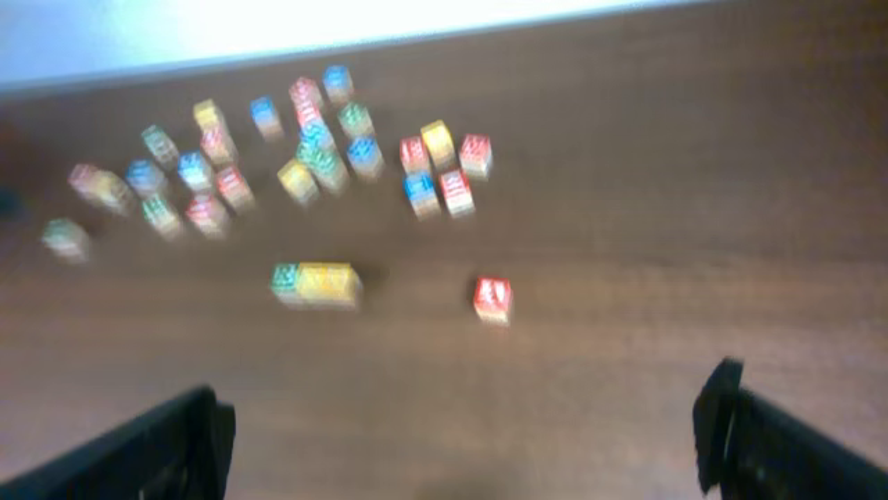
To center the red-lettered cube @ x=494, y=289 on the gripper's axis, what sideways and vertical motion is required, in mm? The gripper should go 51 mm to the right and 147 mm down.
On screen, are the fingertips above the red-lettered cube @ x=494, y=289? No.
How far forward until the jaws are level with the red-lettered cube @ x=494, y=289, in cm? That'd be 31.1 cm.
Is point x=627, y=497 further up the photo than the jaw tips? No.
